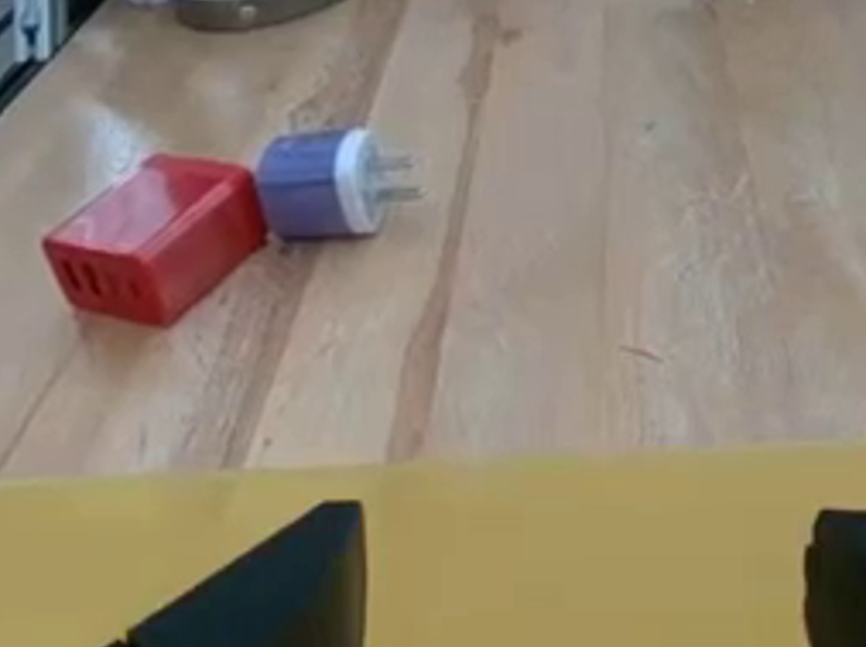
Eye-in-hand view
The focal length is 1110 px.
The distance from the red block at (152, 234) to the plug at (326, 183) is 5.6cm.
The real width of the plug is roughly 3.5cm.
